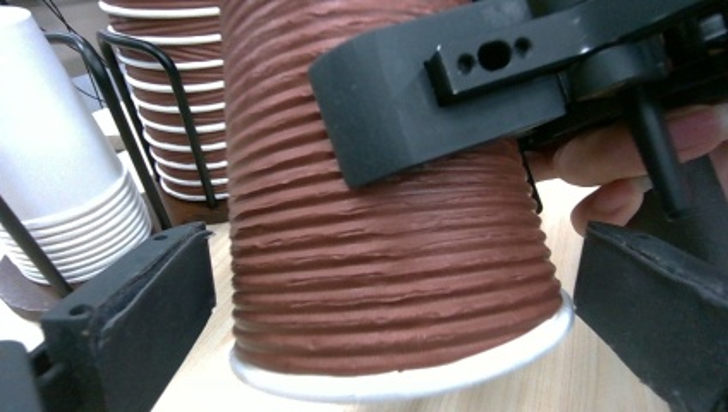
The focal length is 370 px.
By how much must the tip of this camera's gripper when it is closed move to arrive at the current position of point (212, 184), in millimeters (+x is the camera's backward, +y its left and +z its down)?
(-153, 118, -23)

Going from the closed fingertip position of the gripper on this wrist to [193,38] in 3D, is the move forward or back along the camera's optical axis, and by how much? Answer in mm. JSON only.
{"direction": "forward", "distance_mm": 99}

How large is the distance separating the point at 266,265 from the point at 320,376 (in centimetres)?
2.2

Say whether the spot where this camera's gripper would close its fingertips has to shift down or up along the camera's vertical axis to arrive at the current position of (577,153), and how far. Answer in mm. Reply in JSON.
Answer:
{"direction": "up", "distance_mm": 23}

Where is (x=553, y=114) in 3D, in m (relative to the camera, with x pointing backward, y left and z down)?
(-0.051, -0.026, -0.013)

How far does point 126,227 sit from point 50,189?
0.05m

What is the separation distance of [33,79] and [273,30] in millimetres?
168

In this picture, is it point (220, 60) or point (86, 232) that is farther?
point (220, 60)

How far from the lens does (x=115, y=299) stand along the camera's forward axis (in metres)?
0.07

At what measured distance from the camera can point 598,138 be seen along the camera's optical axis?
9.7 centimetres

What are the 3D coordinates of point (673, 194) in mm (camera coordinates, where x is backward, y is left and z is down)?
(-64, -53, -2)

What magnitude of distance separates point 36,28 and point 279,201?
0.640 feet

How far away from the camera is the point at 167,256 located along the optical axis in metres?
0.09

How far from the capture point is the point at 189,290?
92 mm

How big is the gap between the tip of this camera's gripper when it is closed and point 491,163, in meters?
0.05

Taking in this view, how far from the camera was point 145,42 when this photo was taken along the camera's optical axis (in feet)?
0.67

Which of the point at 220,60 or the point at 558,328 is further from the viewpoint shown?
the point at 220,60

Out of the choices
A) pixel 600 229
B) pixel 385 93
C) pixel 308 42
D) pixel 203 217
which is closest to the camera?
pixel 385 93

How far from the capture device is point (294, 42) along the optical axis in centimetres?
6.9

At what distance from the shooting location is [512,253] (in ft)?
0.23

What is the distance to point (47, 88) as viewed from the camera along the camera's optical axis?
175 millimetres

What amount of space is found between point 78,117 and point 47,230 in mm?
61

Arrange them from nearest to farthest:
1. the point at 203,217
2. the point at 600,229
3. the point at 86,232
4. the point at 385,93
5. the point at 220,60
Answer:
the point at 385,93 → the point at 600,229 → the point at 86,232 → the point at 220,60 → the point at 203,217

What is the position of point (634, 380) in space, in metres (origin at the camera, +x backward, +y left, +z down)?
(-0.192, -0.140, 0.090)

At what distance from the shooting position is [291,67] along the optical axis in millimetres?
68

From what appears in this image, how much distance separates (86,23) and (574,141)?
1698mm

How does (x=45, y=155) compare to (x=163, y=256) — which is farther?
(x=45, y=155)
